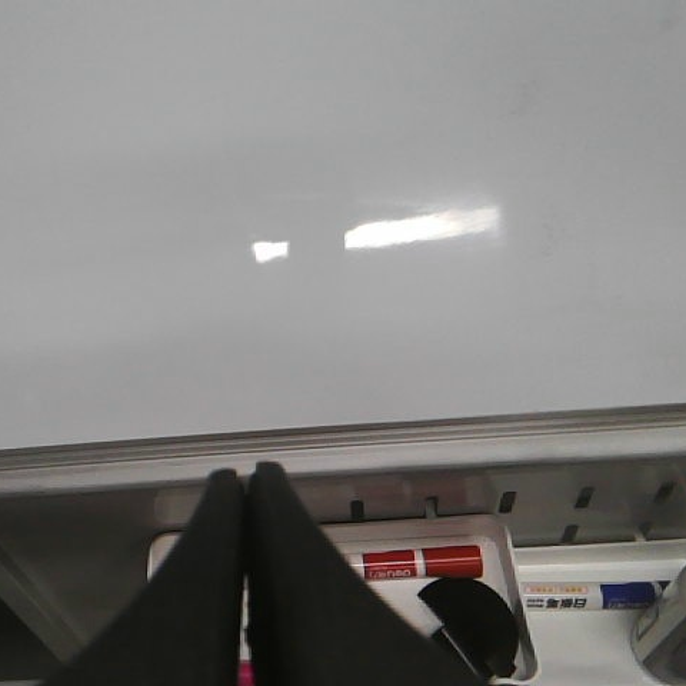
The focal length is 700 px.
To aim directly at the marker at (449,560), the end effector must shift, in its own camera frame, down.
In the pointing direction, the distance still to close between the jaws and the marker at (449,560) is 8.8 inches.
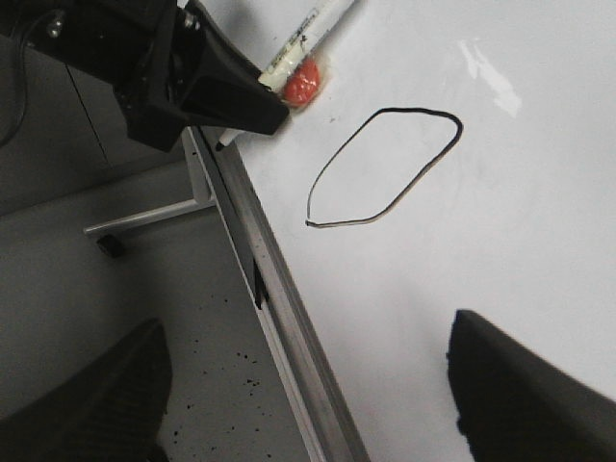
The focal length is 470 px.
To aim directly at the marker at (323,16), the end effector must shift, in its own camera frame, up.
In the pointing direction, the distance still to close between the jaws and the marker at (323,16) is 7.4 inches.
